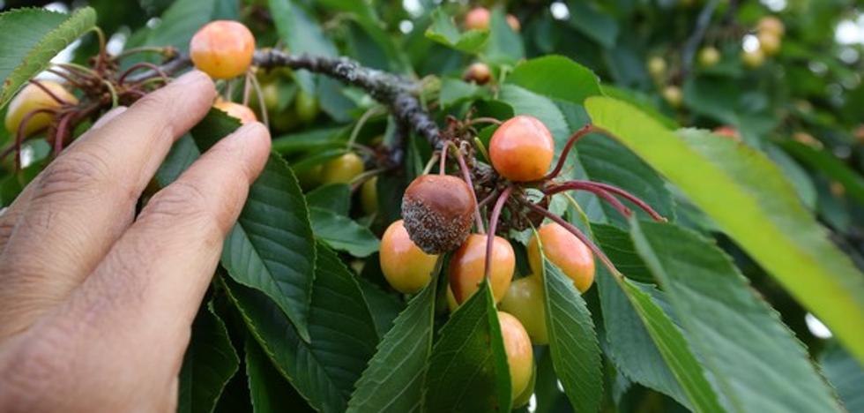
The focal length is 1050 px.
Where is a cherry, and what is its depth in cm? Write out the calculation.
Position in the image: (517, 353)
Opposite edges: (509, 314), (523, 391)
Size in pixels = sqrt((523 - 509)**2 + (391 - 314)**2) = 78 px
Physical size ~ 2.0 cm
Distance from the camera = focal length * physical size / size in pixels = 1050 * 2.0 / 78 = 26.9 cm
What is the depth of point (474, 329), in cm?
26.7
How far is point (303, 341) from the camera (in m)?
0.305
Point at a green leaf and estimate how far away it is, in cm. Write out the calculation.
Position in the image: (275, 244)
Opposite edges: (270, 157), (305, 339)
Size in pixels = sqrt((305 - 270)**2 + (339 - 157)**2) = 185 px
Physical size ~ 5.4 cm
Distance from the camera = focal length * physical size / size in pixels = 1050 * 5.4 / 185 = 30.6 cm
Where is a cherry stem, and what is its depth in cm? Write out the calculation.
Position in the image: (577, 236)
Opposite edges: (525, 202), (621, 274)
Size in pixels = sqrt((621 - 525)**2 + (274 - 202)**2) = 120 px
Physical size ~ 3.2 cm
Distance from the camera = focal length * physical size / size in pixels = 1050 * 3.2 / 120 = 28.0 cm
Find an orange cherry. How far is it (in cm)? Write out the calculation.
Position in the image: (405, 260)
Opposite edges: (387, 227), (419, 290)
Size in pixels = sqrt((419 - 387)**2 + (290 - 227)**2) = 71 px
Physical size ~ 2.0 cm
Distance from the camera = focal length * physical size / size in pixels = 1050 * 2.0 / 71 = 29.6 cm
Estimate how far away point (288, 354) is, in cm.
30.1
